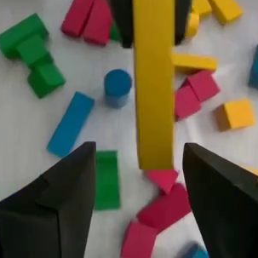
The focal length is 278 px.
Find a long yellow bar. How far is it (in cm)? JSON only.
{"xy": [155, 71], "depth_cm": 11.4}
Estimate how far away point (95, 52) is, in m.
0.355
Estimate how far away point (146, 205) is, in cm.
31.3
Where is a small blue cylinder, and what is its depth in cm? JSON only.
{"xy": [117, 86], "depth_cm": 28.1}
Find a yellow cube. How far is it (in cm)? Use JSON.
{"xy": [236, 113], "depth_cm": 30.8}
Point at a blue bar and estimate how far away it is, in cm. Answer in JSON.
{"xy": [71, 122], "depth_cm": 31.9}
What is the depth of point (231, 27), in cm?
36.5
